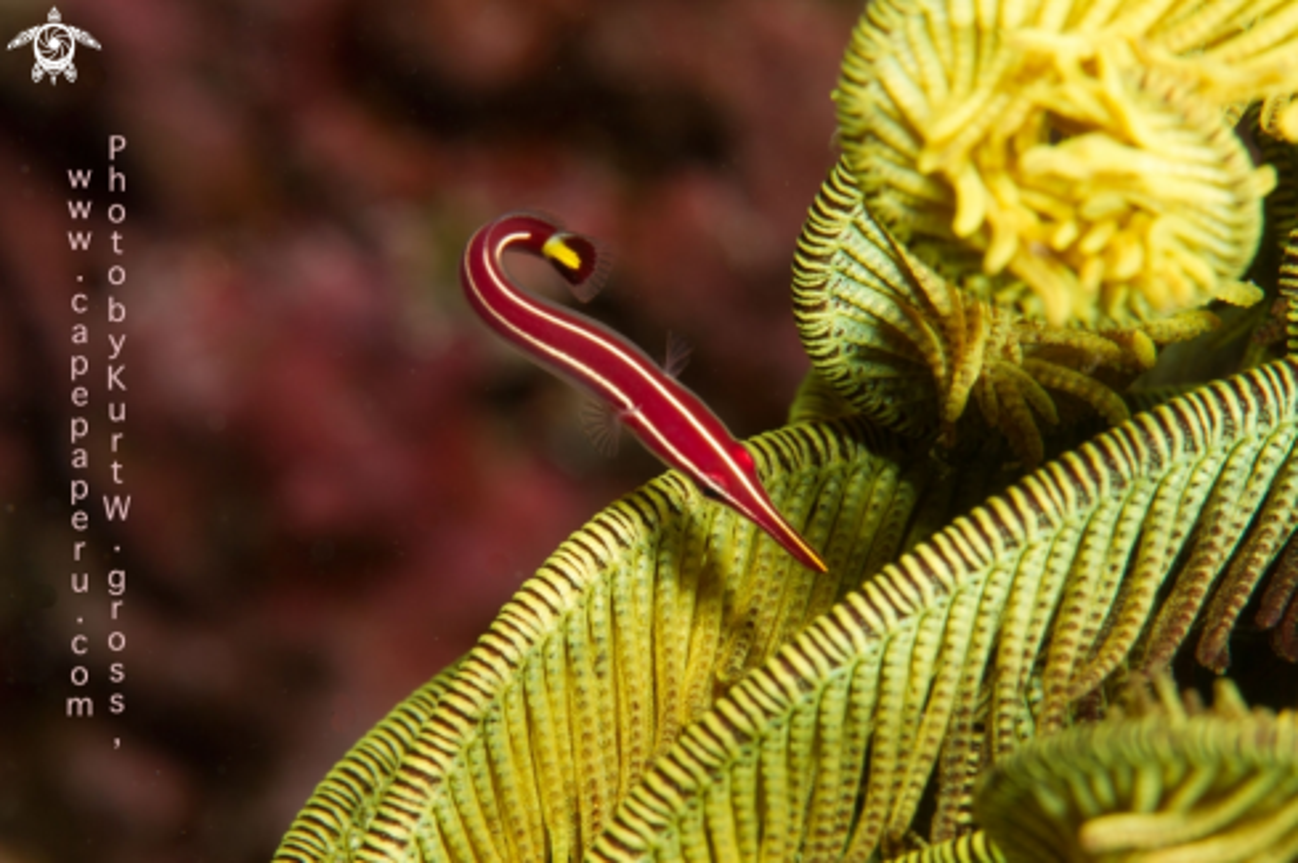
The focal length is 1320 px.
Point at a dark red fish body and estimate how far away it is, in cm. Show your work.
Pixel: (614, 367)
Endpoints: (473, 235), (824, 569)
Span in pixels = √((824 - 473)² + (569 - 235)²) = 485 px
True span ≈ 3.2 cm
Depth = focal length × true span / span in pixels = 1320 × 3.2 / 485 = 8.7 cm
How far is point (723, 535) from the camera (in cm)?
9.2
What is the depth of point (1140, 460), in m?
0.07
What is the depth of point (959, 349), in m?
0.08
